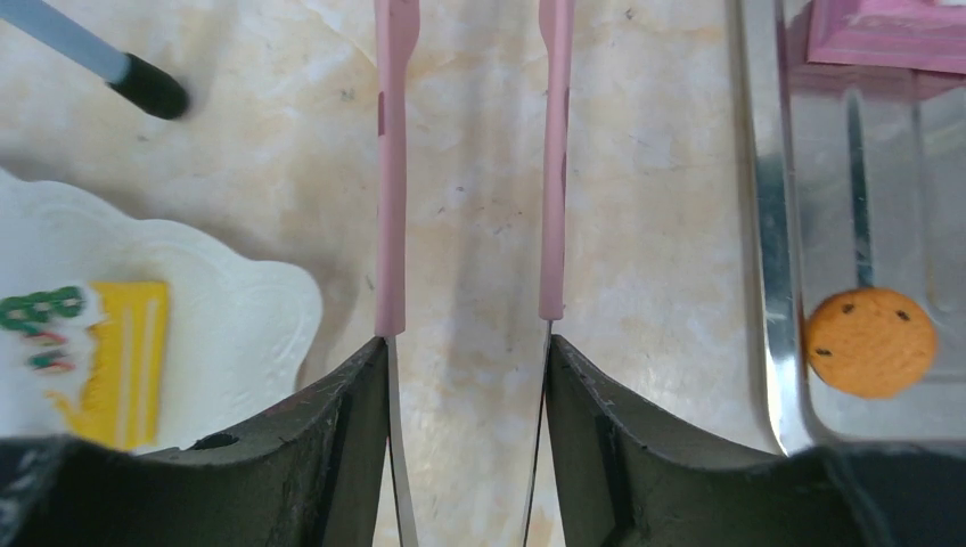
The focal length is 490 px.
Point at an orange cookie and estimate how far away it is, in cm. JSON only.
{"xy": [870, 333], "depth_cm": 18.5}
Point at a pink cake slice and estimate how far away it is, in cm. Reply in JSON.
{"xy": [879, 33], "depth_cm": 17.0}
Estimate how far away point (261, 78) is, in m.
0.222
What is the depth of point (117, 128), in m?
0.229
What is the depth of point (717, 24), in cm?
20.1
